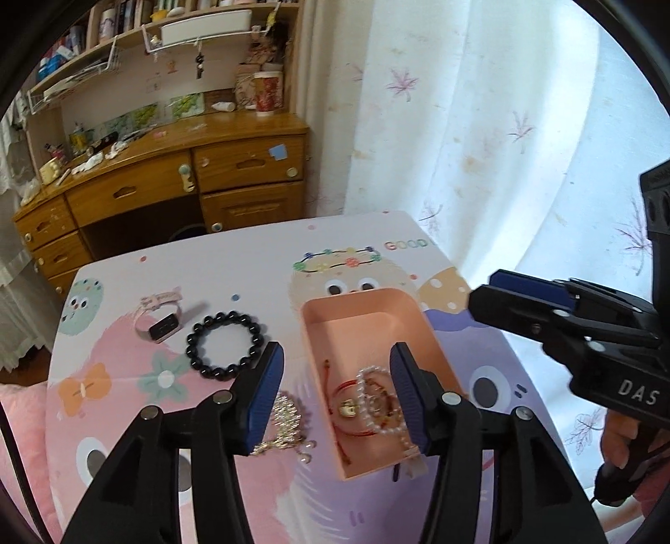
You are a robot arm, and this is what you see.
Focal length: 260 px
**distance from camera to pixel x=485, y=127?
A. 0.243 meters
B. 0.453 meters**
A

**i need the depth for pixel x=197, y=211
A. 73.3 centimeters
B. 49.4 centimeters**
A

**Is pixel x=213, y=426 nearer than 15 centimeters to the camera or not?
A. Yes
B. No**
A

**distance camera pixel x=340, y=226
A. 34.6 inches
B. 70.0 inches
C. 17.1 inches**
C

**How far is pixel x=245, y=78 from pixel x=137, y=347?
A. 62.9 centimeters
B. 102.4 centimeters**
B

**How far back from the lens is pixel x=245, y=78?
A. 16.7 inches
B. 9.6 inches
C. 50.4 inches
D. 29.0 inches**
D

